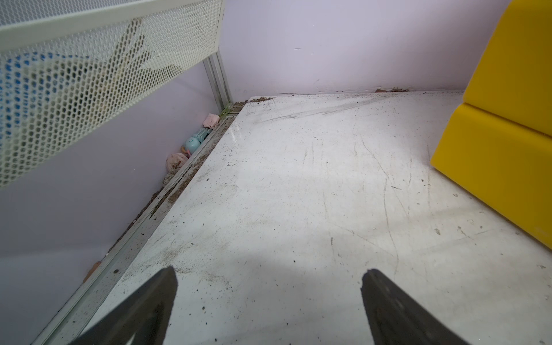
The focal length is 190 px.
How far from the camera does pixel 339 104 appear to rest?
0.368m

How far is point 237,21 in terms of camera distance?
0.384 meters

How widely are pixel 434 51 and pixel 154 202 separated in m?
0.507

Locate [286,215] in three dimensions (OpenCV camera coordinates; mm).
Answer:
(17, 48, 219)

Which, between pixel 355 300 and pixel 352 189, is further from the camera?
pixel 352 189

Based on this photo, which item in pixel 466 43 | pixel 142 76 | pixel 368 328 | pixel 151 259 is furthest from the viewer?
pixel 466 43

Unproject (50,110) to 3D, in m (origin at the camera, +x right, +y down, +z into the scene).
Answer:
(-0.131, -0.033, 0.115)

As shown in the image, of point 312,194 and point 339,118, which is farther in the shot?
point 339,118

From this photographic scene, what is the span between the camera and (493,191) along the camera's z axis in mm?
173

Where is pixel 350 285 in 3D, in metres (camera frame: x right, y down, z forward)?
(0.066, 0.090, 0.162)

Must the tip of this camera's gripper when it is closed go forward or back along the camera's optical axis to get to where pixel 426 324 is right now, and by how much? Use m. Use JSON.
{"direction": "back", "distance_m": 0.031}

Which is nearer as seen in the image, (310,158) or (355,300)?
(355,300)

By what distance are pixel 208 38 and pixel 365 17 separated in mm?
265

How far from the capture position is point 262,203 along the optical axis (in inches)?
9.34

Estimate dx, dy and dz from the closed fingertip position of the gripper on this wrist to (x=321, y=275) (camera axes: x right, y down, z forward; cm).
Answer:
(4.4, 3.6, 7.5)

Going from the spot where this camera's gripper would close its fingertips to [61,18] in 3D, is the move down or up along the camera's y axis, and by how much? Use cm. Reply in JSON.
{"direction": "up", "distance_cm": 11.7}

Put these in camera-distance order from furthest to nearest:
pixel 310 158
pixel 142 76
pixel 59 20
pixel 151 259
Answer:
pixel 310 158 → pixel 151 259 → pixel 142 76 → pixel 59 20

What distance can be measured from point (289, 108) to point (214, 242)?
280mm

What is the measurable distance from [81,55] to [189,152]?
0.271m

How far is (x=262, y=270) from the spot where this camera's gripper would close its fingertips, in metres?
0.094

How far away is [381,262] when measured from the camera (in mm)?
169

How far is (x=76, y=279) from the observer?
0.243 m

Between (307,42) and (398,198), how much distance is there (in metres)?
0.310

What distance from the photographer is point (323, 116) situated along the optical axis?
35.2 centimetres

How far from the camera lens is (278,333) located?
0.484ft

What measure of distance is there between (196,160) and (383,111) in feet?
1.091

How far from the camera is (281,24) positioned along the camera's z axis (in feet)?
1.197
